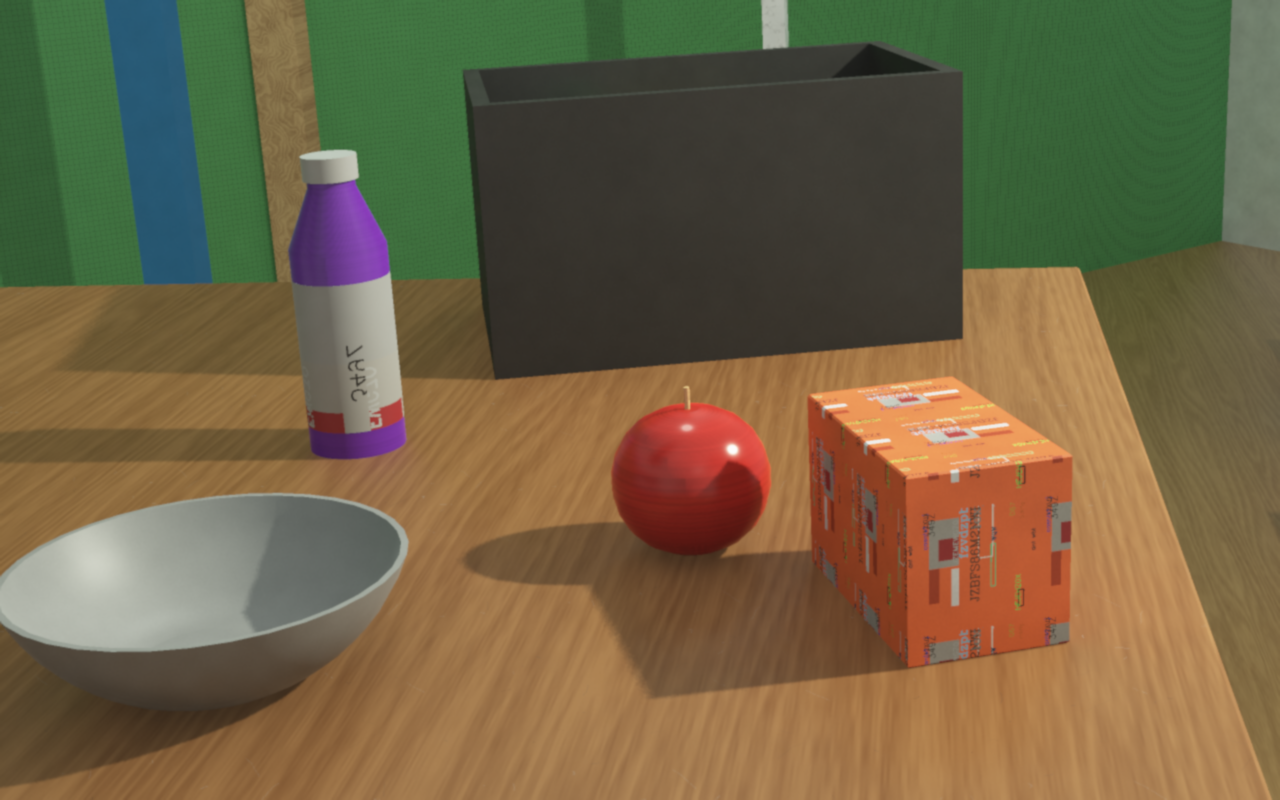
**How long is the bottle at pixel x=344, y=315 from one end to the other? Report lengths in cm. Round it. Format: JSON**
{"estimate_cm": 17}

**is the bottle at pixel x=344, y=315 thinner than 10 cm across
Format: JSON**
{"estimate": true}

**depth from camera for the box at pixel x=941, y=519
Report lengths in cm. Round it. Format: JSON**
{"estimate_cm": 68}

